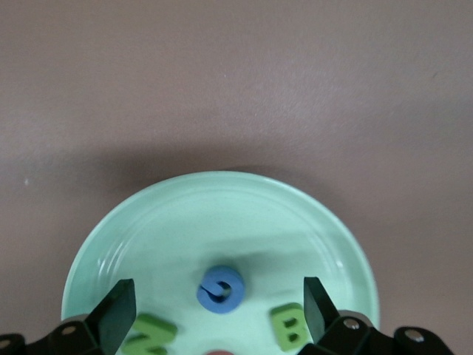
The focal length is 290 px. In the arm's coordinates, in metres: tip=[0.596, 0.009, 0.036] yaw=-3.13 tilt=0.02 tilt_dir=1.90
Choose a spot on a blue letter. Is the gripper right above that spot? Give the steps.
Blue letter: pixel (220, 288)
Going straight down, the gripper lands at: (221, 259)
Gap right in the picture ≈ -0.001 m
Gap up in the picture ≈ -0.017 m
Picture right, in the arm's axes = (cos(yaw), sin(yaw)) = (cos(-3.13), sin(-3.13)) = (-1.000, -0.012)
Picture up, in the arm's axes = (-sin(yaw), cos(yaw)) = (0.012, -1.000)
Move = gap right × picture right + gap up × picture up = -0.001 × (-1.000, -0.012) + (-0.017) × (0.012, -1.000) = (0.001, 0.017) m
Target = tip + move = (0.596, 0.009) + (0.001, 0.017) = (0.597, 0.026) m
Distance to move = √(0.001² + 0.017²) = 0.017 m
Lined up (within 0.02 m)? 0.017 < 0.02, so yes
